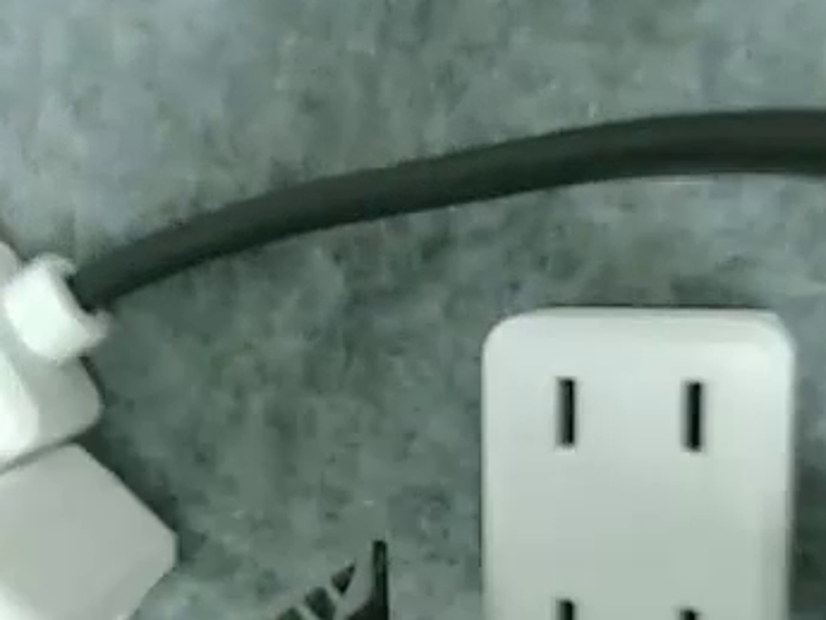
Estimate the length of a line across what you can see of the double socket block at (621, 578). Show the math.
True size ≈ 3.1 cm
Endpoints: (482, 578), (788, 578)
Size in pixels = 788 − 482 = 306 px
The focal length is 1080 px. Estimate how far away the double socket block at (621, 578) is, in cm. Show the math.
Distance from the camera = focal length × true size ÷ size in pixels = 1080 × 3.1 ÷ 306 = 10.9 cm
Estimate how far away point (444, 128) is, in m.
0.125
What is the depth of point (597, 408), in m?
0.105
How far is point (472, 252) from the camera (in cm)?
12.7
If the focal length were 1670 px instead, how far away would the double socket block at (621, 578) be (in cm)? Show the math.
Distance from the camera = focal length × true size ÷ size in pixels = 1670 × 3.1 ÷ 306 = 16.9 cm
